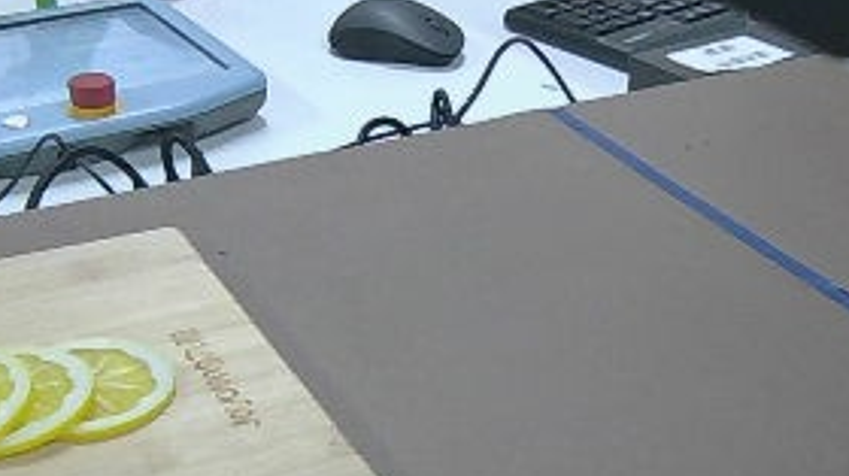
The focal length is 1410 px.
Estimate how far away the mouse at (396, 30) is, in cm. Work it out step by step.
Real size ≈ 10.0 cm
Opposite edges: (332, 26), (462, 35)
Apparent size = sqrt((462 - 332)^2 + (35 - 26)^2) = 130 px
Distance from the camera = focal length * real size / apparent size = 1410 * 10.0 / 130 = 108.5 cm
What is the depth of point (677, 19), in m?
1.163
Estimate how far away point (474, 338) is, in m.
0.555
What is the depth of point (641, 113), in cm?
76.2
